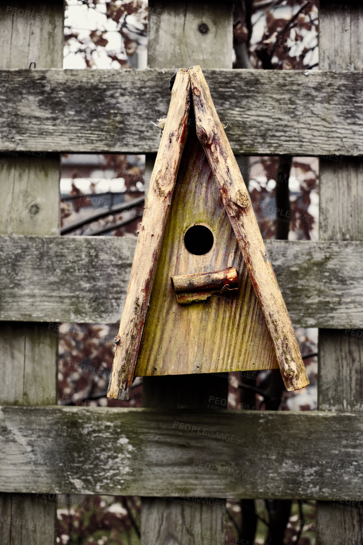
Guess how far the wooden birdhouse is from the lens. -> 678 mm
What's the camera depth reading for the birdhouse roof? -> 640 mm
Looking at this photo, is the spot at x=343, y=310 or the spot at x=177, y=120 farther from where the picture was taken? -> the spot at x=343, y=310
